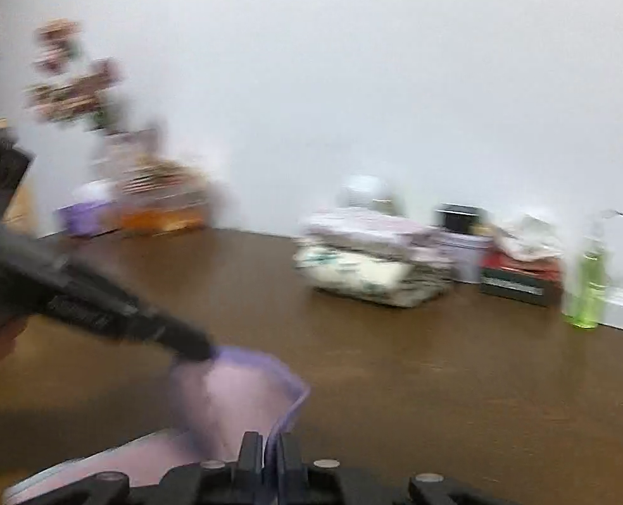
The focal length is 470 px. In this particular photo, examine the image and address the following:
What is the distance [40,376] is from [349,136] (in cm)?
60.2

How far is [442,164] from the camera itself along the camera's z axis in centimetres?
69.8

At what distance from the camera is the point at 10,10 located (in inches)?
65.01

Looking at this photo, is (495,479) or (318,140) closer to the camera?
(495,479)

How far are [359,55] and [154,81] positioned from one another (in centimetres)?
58.5

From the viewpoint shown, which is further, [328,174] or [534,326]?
[328,174]

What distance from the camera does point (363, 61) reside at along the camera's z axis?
0.733 m

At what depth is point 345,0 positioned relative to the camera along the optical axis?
71.6 centimetres

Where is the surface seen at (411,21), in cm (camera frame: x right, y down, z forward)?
(15.5, -35.8, 66.1)

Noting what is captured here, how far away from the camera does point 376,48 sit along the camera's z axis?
0.712 metres

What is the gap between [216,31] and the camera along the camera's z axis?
0.917 metres

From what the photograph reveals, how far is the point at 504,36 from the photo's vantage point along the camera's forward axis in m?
0.579

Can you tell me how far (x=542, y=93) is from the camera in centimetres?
57.0

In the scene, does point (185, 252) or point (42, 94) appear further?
point (42, 94)

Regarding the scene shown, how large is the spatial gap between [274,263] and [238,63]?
48.8cm

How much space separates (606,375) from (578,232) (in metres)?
0.296

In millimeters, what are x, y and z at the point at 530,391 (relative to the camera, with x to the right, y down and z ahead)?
(171, 100, 329)
